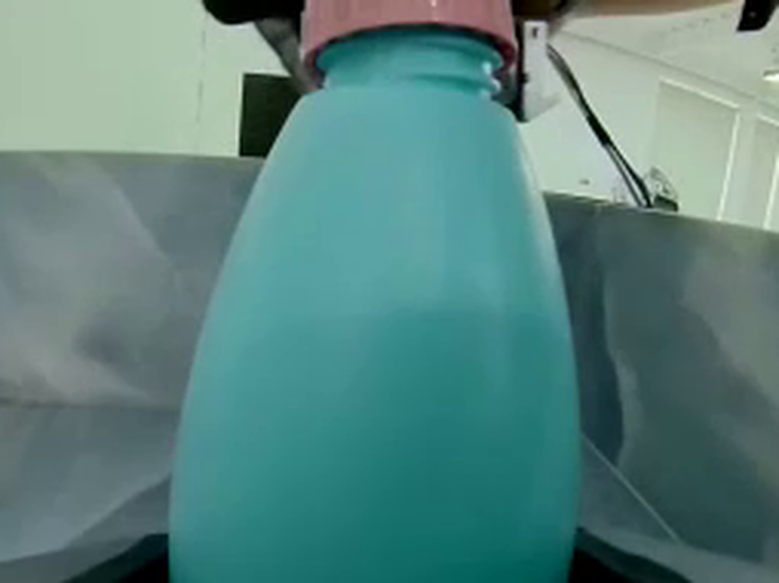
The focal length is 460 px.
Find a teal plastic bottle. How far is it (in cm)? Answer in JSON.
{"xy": [381, 440], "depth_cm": 5.7}
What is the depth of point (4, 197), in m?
0.19
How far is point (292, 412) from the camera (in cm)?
5.9
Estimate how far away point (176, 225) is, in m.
0.21
